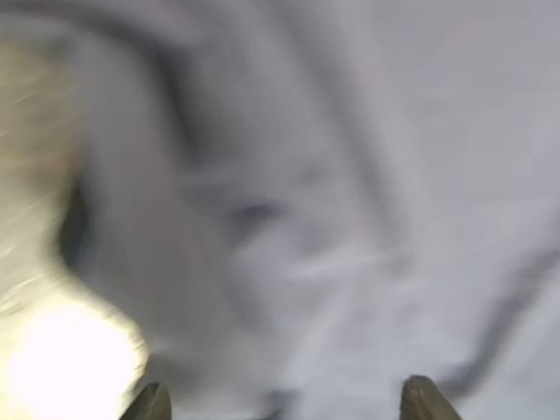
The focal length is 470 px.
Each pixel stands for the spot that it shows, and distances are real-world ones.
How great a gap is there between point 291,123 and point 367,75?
0.042 m

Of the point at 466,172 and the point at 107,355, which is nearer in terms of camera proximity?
the point at 107,355

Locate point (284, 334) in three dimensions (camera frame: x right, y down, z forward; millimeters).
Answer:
(2, 50, 213)

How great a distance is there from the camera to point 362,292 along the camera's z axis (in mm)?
218

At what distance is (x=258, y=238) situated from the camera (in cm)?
20.4

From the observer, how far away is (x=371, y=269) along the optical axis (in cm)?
21.7

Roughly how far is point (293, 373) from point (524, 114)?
16.5cm

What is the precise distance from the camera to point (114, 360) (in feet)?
0.659

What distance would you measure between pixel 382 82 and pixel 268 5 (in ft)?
0.201

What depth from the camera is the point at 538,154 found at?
0.236 metres

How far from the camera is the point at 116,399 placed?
203mm

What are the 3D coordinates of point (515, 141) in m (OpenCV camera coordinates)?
(0.120, -0.033, 0.232)

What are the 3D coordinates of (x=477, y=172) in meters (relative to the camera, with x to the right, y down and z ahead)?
(0.097, -0.018, 0.227)

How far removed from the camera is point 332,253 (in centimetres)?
21.2

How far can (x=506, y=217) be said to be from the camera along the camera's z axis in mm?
234

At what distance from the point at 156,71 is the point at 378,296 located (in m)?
0.136

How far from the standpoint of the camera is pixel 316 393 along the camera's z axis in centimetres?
22.0

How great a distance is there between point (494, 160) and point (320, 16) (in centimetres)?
11.0

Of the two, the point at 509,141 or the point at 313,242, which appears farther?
the point at 509,141

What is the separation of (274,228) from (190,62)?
7.5 centimetres

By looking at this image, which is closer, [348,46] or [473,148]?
[348,46]
